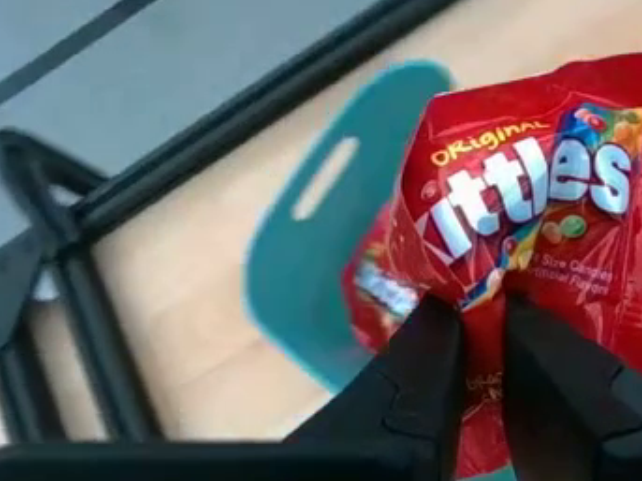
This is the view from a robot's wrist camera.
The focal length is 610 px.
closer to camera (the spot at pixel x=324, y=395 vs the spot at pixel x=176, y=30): spot at pixel x=324, y=395
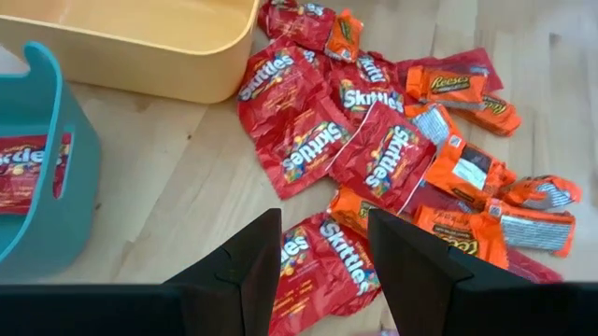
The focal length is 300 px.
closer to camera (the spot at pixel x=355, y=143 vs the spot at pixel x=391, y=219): spot at pixel x=391, y=219
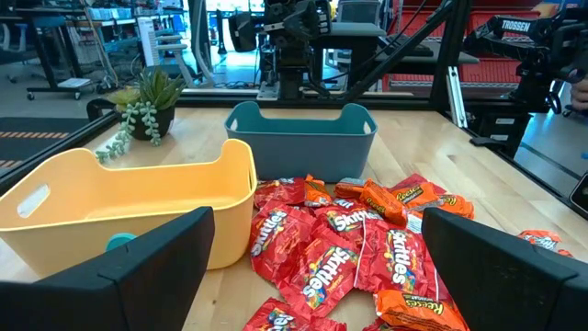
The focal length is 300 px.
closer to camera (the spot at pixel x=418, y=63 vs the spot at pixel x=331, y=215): spot at pixel x=331, y=215
